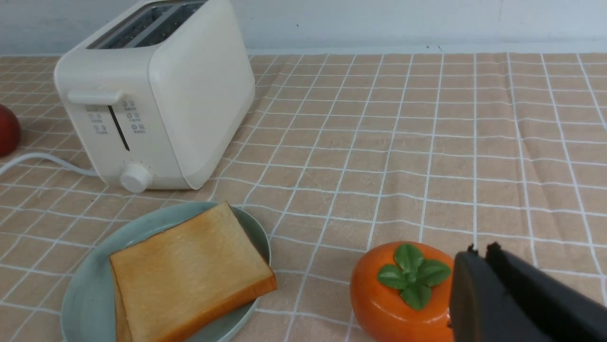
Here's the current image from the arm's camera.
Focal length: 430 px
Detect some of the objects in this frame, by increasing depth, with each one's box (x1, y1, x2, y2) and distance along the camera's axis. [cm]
1. red tomato: [350, 241, 454, 342]; 29.6 cm
2. toasted bread slice: [110, 203, 277, 342]; 35.5 cm
3. light blue plate: [61, 202, 271, 342]; 37.8 cm
4. white toaster: [54, 0, 255, 192]; 40.5 cm
5. dark red round object: [0, 104, 21, 157]; 61.2 cm

